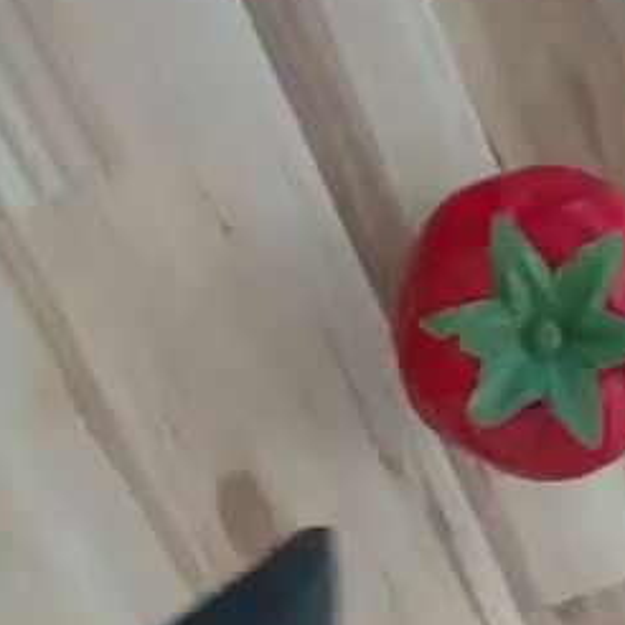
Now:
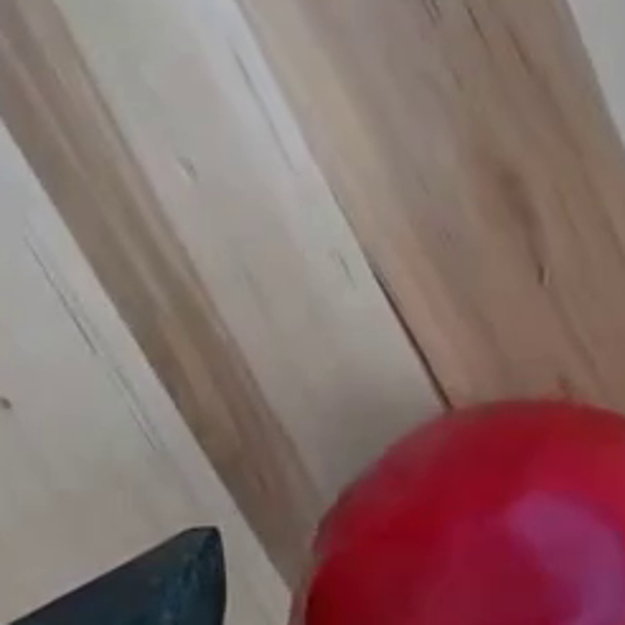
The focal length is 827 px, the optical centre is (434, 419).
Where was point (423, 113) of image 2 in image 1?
[527, 38]
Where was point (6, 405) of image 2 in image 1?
[229, 231]
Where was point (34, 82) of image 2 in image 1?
[283, 13]
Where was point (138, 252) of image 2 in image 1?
[336, 125]
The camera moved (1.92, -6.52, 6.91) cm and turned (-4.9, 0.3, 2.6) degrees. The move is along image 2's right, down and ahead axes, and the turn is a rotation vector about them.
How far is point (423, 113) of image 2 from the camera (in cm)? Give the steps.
Match in image 1: (527, 38)
Lens distortion: small
Without the rotation = (527, 38) rotated by (4.9, -0.3, -2.6) degrees = (507, -55)
Disparity in y = -55 − 113 = -168 px
Pixels from centre = -55 − 419 = -474 px
Depth = (focal length × move down − pixels from centre × move ahead) ÷ disparity = (827 × (-6.52) − (-474) × 6.91) ÷ (-168) = (-5392.04 − (-3275.34)) ÷ (-168) = -2116.7 ÷ (-168) = 12.6 cm
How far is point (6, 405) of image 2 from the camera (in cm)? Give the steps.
Match in image 1: (229, 231)
Lens distortion: small
Without the rotation = (229, 231) rotated by (4.9, -0.3, -2.6) degrees = (209, 165)
Disparity in y = 165 − 405 = -240 px
Pixels from centre = 165 − 419 = -254 px
Depth = (focal length × move down − pixels from centre × move ahead) ÷ disparity = (827 × (-6.52) − (-254) × 6.91) ÷ (-240) = (-5392.04 − (-1755.14)) ÷ (-240) = -3636.9 ÷ (-240) = 15.2 cm
